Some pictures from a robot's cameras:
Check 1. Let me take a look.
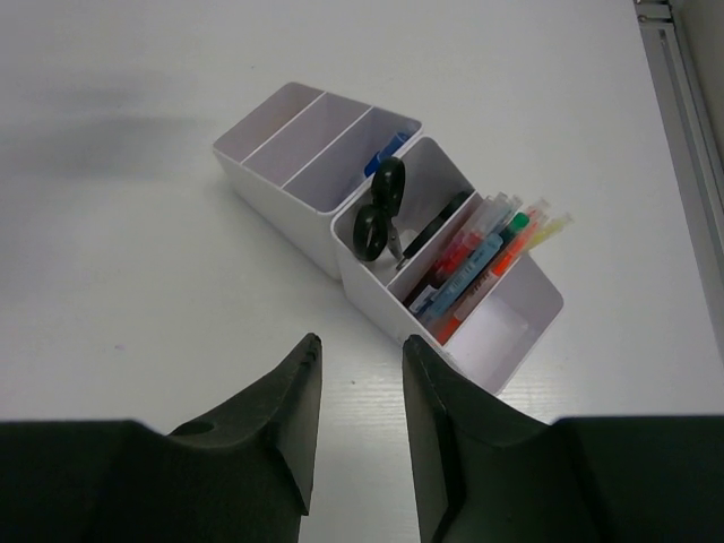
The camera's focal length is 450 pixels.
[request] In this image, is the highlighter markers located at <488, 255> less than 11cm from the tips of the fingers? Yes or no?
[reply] No
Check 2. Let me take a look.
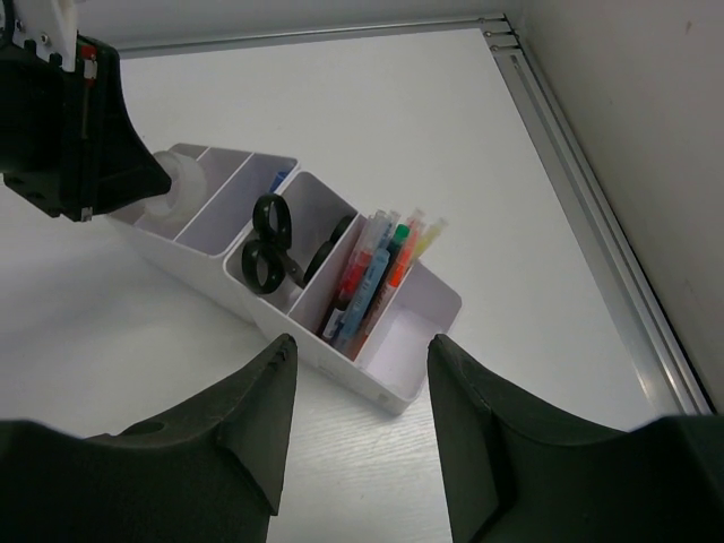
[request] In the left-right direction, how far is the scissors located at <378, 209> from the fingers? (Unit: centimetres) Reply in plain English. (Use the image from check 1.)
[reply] 0.9cm to the right, approximately.
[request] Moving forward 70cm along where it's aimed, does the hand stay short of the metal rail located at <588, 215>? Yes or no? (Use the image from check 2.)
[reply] No
